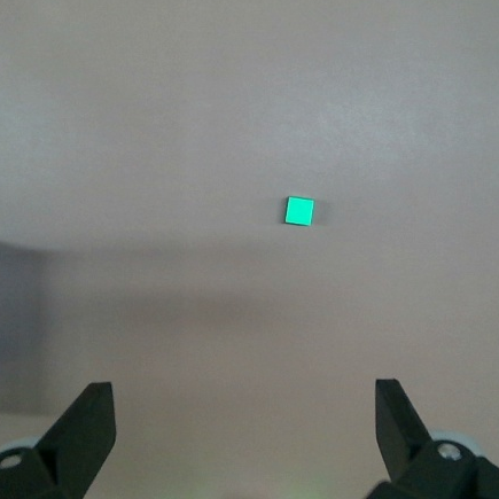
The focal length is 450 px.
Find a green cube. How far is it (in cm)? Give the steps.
Pixel: (299, 211)
Opposite edges: (285, 209), (314, 213)
Apparent size = √((314 − 285)² + (213 − 209)²) = 29 px
True size ≈ 4.0 cm
Distance from the camera = focal length × true size ÷ apparent size = 450 × 4.0 ÷ 29 = 62.1 cm
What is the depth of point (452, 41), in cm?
62.1
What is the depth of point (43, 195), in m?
0.660
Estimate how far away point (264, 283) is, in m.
0.668
